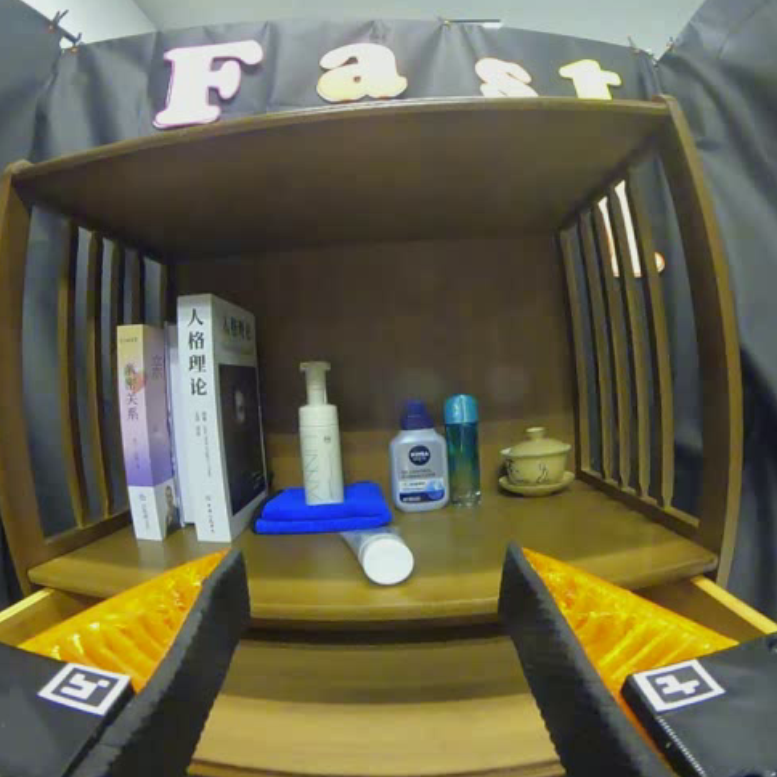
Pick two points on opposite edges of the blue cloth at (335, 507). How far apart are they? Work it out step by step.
Actual size ≈ 12.3 cm
Opposite edges: (259, 515), (386, 503)
Size in the image = √((386 - 259)² + (515 - 503)²) = 128 px
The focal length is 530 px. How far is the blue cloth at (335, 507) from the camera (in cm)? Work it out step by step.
Depth = focal length × actual size / size in the image = 530 × 12.3 / 128 = 50.9 cm
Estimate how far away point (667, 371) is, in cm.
39.3
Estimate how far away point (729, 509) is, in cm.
28.8
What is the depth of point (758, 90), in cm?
93.8
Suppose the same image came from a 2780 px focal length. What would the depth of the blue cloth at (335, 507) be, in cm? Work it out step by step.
Depth = focal length × actual size / size in the image = 2780 × 12.3 / 128 = 267.1 cm
